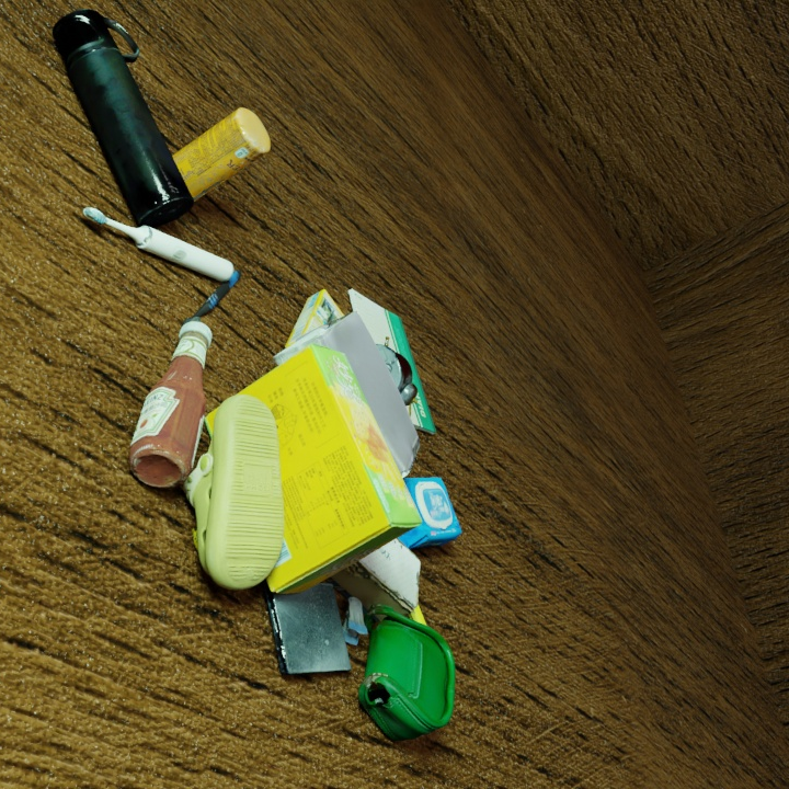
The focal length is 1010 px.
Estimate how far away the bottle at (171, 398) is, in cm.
100.5
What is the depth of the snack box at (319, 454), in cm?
103.3
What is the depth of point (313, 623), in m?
1.043
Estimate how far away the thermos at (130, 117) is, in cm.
113.0
